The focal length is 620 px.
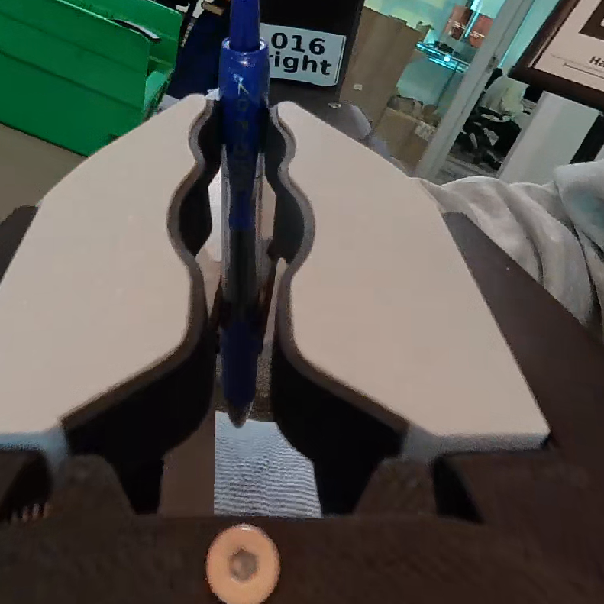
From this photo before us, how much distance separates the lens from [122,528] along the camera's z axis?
58mm

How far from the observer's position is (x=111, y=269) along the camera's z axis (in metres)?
0.083

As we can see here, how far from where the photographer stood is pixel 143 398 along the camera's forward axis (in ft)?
0.234

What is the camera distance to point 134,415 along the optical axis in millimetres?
71

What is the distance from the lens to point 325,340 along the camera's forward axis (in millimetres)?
78

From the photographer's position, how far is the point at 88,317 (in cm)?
7.8

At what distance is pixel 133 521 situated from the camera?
0.058 meters

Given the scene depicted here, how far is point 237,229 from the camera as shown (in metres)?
0.147
